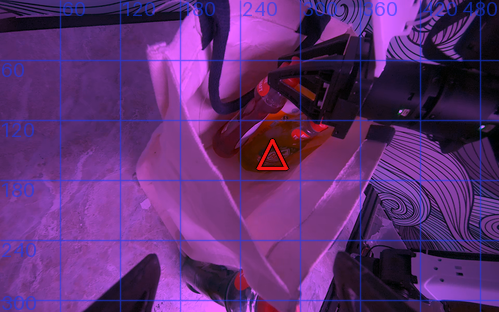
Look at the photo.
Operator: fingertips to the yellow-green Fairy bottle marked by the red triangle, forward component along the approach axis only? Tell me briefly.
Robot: Roughly 22.8 cm ahead of the tips.
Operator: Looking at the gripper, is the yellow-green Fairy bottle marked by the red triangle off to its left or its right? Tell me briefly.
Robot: The answer is right.
